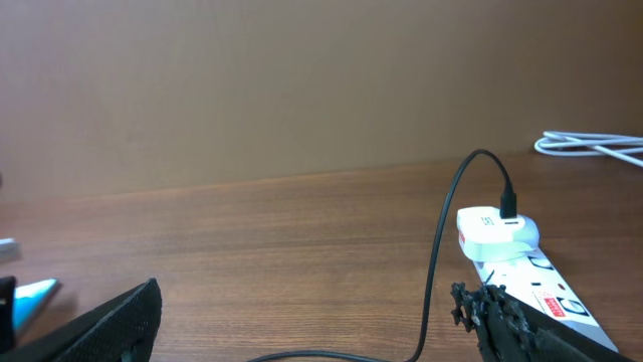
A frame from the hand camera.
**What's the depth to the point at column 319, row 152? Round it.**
0.63 meters

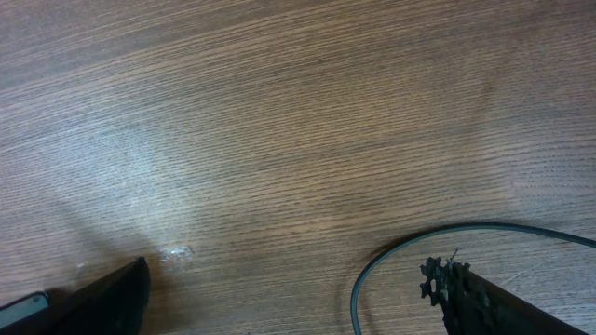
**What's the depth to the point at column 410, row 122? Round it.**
0.19 meters

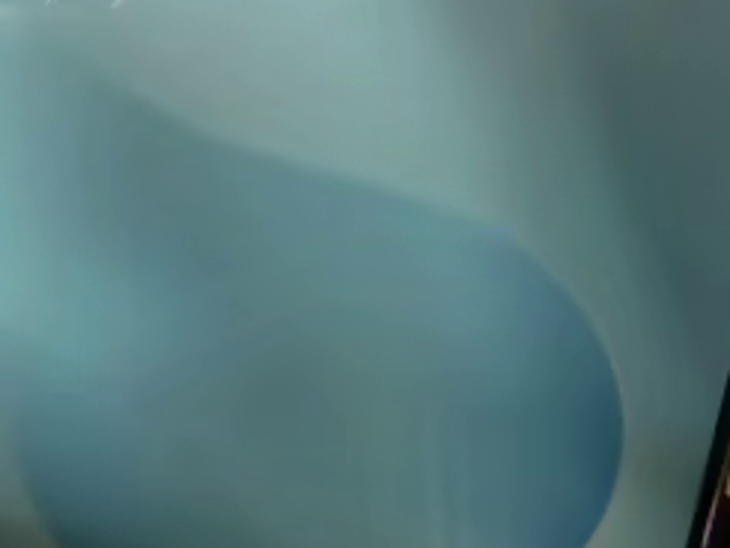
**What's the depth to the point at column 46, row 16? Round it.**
0.06 meters

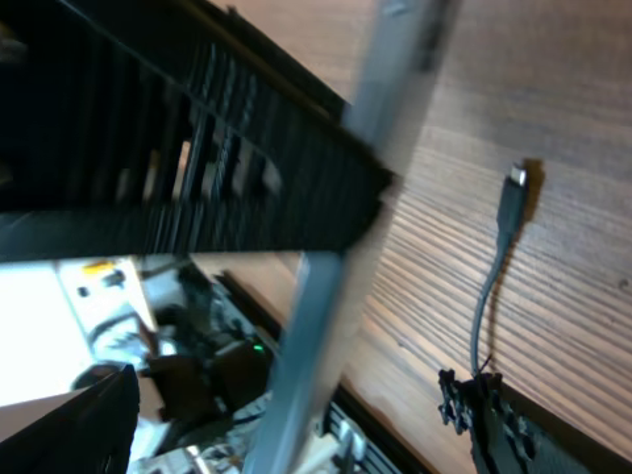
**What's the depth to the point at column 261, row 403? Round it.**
0.44 meters

